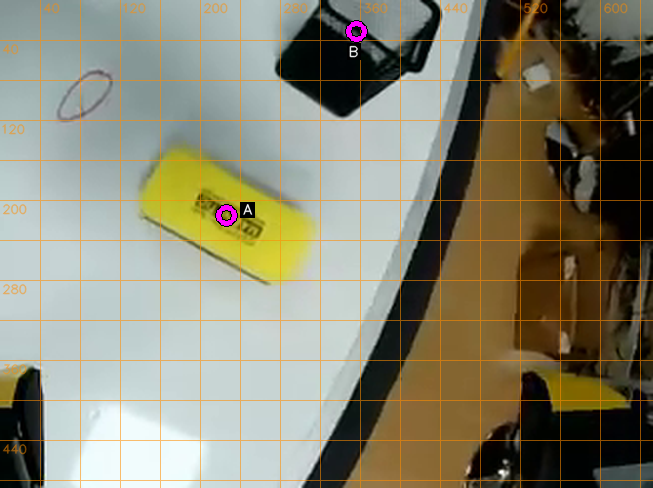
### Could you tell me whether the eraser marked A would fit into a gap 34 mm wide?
No

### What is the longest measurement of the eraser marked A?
115 mm

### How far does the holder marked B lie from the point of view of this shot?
240 mm

